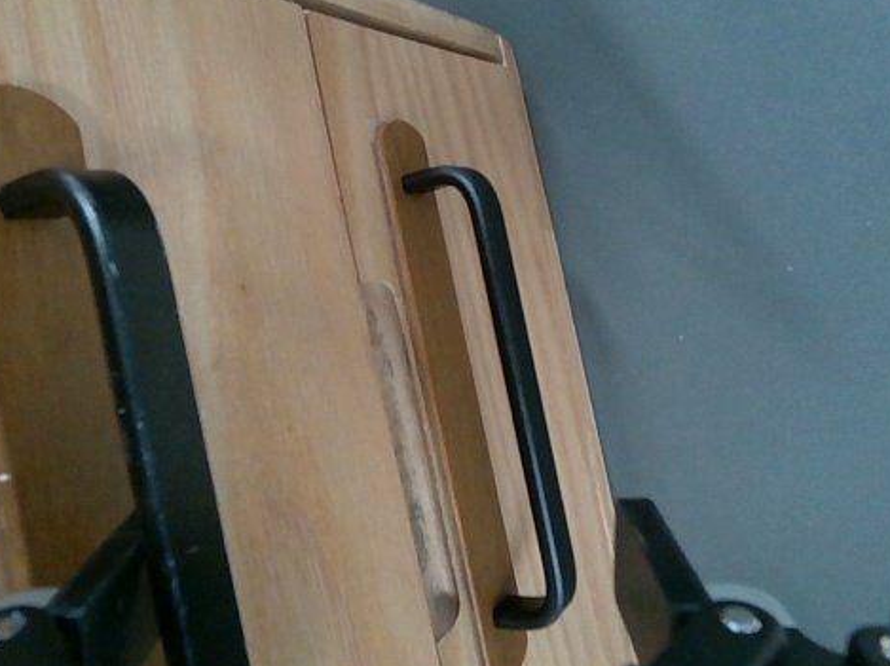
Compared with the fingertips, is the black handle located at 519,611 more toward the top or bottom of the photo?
bottom
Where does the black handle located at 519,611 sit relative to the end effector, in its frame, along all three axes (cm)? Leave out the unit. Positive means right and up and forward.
(3.8, -8.6, 9.6)
